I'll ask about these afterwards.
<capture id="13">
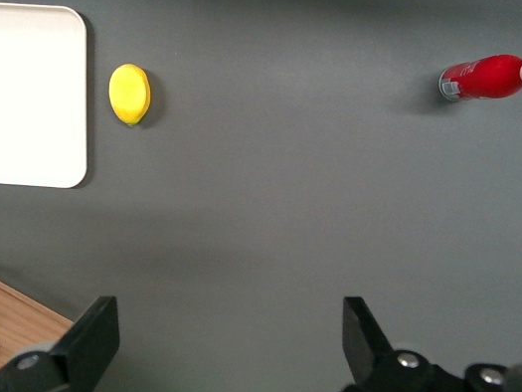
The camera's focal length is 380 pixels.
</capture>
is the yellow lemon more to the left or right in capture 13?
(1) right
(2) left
2
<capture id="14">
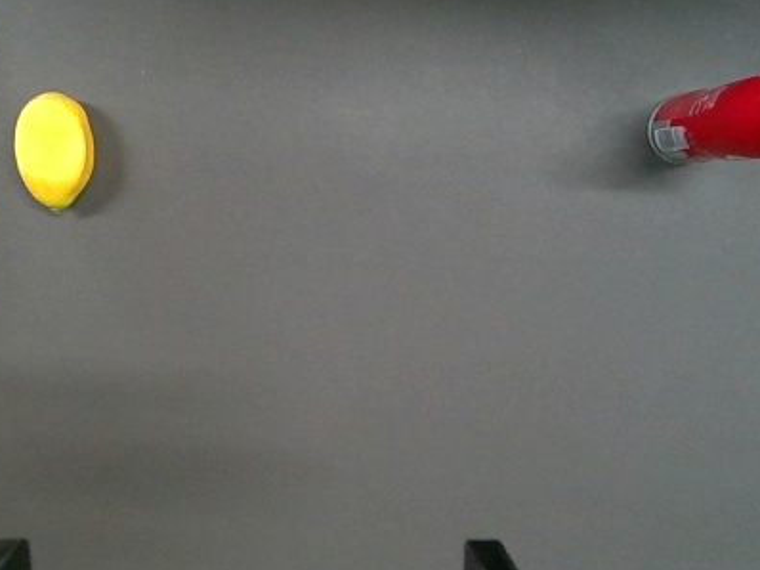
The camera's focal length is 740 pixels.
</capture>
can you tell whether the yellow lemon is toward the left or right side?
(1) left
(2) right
1
